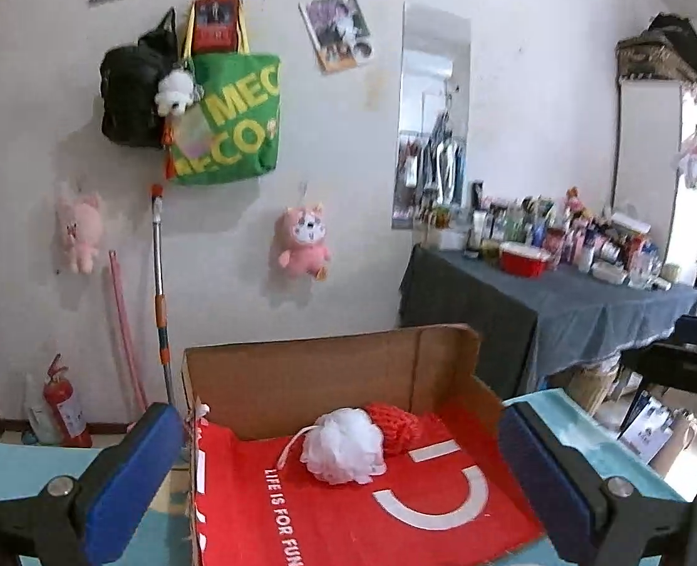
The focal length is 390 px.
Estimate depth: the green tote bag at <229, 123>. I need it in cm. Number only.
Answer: 94.3
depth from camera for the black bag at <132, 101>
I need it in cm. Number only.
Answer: 83.6
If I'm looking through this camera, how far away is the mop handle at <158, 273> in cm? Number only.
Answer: 108.5
